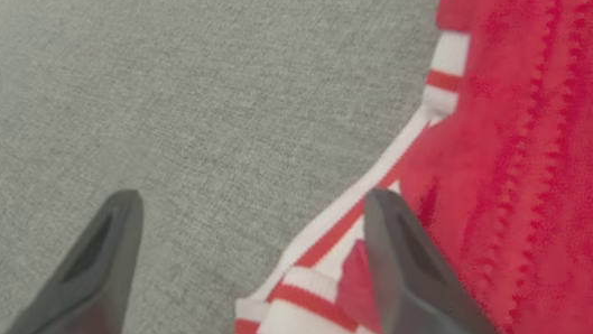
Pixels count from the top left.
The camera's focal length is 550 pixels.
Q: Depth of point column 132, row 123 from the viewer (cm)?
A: 19.1
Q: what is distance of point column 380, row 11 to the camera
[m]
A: 0.167
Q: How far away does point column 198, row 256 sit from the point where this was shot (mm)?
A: 143
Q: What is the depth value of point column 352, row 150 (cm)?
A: 14.1
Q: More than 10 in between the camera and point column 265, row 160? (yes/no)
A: no
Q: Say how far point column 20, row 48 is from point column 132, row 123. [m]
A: 0.136
